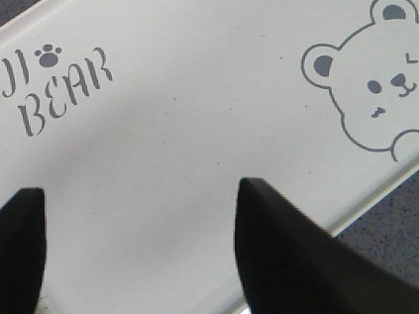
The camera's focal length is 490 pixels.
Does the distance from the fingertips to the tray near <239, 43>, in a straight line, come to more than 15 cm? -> yes
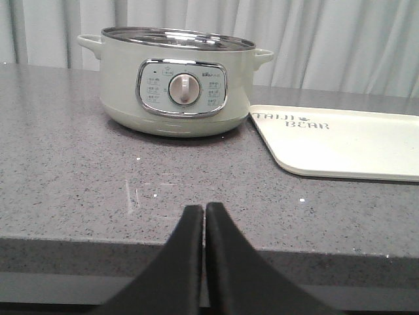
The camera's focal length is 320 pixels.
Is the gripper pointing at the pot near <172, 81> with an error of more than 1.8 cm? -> yes
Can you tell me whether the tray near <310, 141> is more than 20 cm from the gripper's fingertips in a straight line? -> yes
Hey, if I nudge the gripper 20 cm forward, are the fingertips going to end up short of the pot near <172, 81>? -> yes
